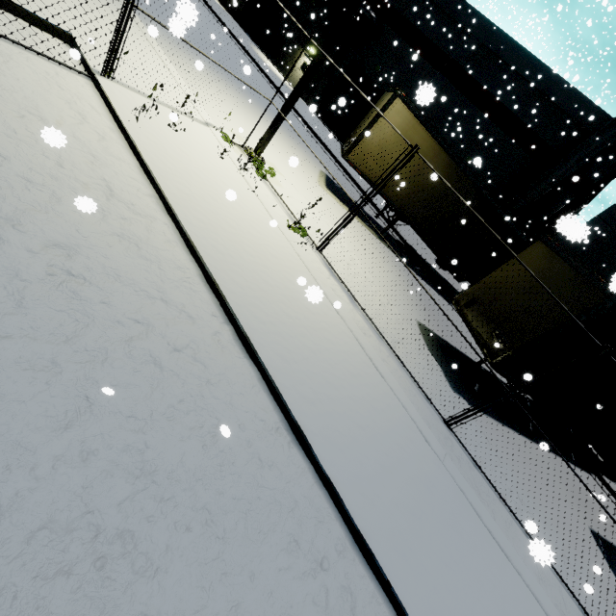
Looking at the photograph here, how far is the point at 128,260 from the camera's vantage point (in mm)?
3621

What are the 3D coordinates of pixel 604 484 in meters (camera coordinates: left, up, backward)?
(-12.47, -7.42, -12.94)

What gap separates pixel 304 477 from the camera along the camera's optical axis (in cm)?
338

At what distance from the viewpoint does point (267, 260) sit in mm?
5449

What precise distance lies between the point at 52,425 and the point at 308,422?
8.01 feet

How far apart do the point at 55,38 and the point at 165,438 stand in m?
7.71

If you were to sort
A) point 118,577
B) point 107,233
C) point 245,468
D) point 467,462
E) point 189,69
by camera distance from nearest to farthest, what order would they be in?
point 118,577
point 245,468
point 107,233
point 467,462
point 189,69

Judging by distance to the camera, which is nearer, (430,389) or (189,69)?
(430,389)

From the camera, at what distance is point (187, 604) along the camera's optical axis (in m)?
2.13

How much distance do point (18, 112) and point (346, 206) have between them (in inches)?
434

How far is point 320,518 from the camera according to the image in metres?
3.20

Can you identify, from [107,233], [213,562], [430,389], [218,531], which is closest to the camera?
[213,562]

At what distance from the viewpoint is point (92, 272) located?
3209 mm

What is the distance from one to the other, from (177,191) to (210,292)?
6.42 ft

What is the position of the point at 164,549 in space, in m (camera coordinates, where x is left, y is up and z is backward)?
(1.04, -1.75, -2.23)

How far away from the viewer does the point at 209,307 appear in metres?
4.03

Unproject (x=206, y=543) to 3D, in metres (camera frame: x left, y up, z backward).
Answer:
(0.80, -1.85, -2.42)

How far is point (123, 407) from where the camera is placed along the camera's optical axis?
8.62 ft

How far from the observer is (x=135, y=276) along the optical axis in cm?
354

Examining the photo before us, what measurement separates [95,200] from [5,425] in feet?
9.32

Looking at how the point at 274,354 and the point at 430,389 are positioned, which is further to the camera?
the point at 430,389

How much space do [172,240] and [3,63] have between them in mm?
3391

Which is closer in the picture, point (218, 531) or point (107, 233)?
point (218, 531)
